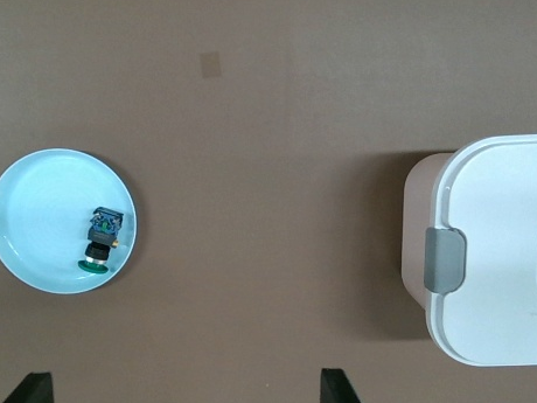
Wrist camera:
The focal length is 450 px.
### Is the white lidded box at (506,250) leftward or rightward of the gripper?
Right.

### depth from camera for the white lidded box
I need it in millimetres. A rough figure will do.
About 436 mm.

